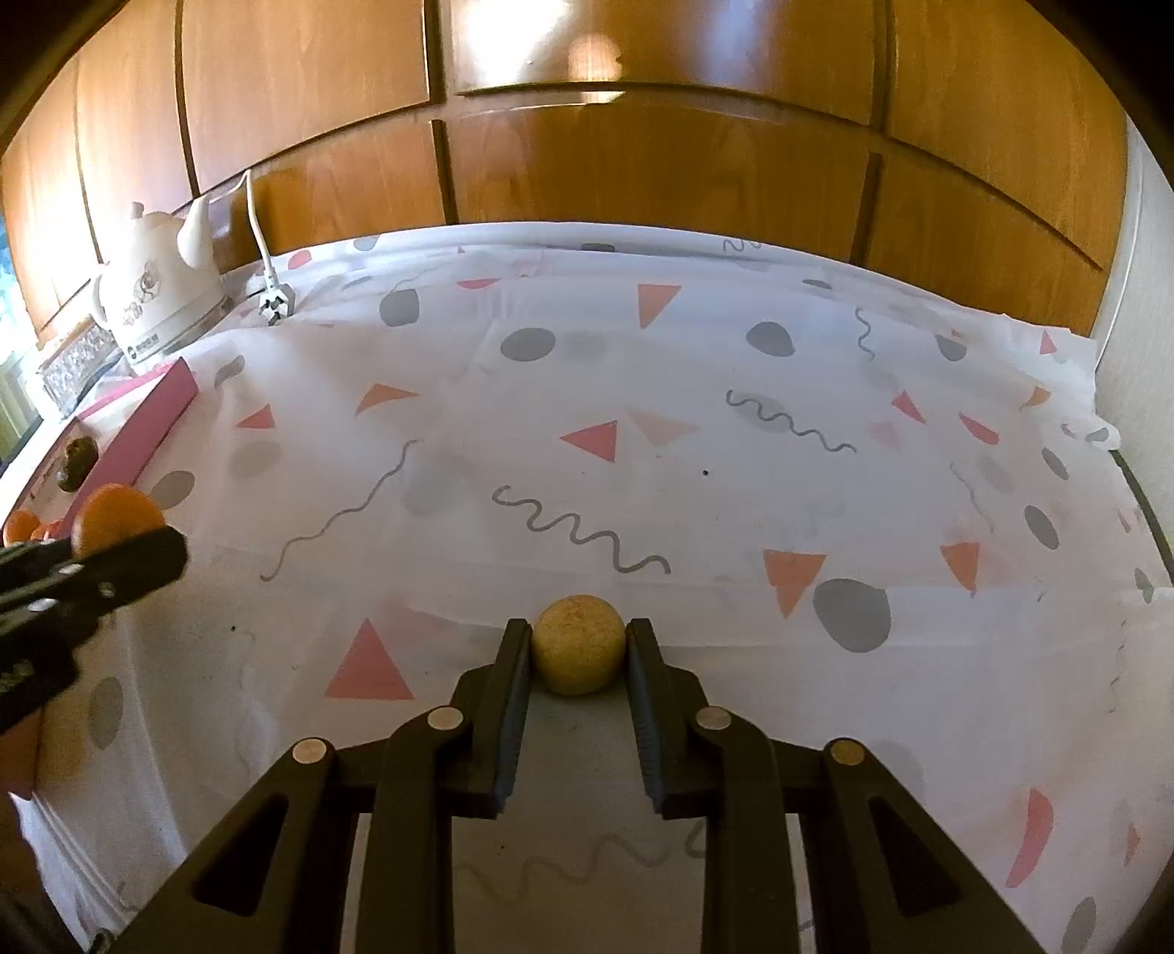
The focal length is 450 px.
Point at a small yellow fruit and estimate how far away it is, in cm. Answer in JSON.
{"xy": [577, 643], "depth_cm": 10.7}
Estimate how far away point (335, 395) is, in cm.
21.2
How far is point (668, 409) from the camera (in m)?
0.20
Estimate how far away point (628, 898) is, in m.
0.08
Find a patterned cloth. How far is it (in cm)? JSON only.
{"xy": [862, 505], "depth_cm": 15.7}
